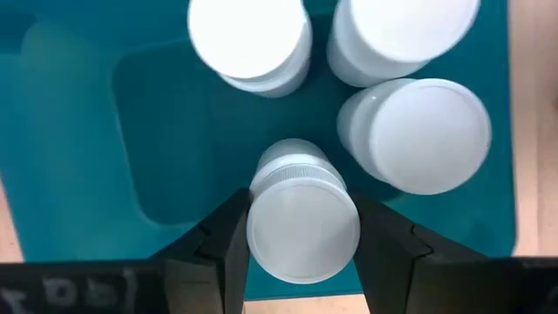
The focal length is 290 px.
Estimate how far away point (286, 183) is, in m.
0.087
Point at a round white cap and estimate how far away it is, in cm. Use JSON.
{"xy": [245, 30], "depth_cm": 9.6}
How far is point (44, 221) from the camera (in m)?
0.122
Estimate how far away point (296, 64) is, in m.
0.109
